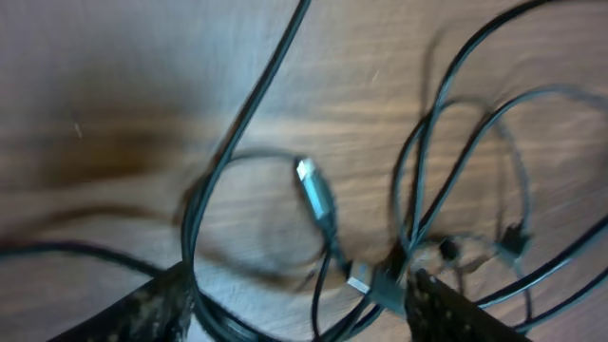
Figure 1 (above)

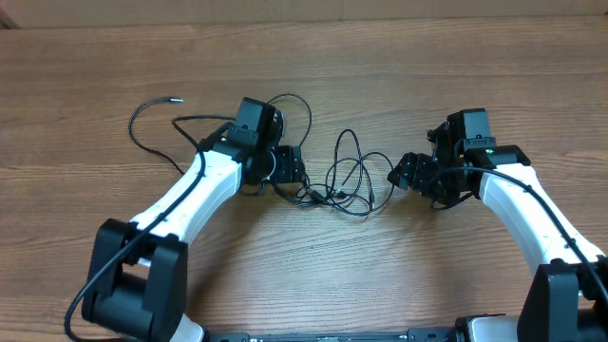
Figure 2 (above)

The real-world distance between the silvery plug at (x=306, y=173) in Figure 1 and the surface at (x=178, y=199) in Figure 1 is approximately 0.060 m.
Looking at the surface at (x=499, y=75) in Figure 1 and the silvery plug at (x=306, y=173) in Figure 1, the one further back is the surface at (x=499, y=75) in Figure 1.
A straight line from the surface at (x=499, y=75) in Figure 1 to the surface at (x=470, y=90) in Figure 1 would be 0.025 m long.
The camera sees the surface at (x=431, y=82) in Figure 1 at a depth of 0.176 m.
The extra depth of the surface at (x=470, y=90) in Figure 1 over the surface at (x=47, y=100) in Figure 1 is 0.074 m.
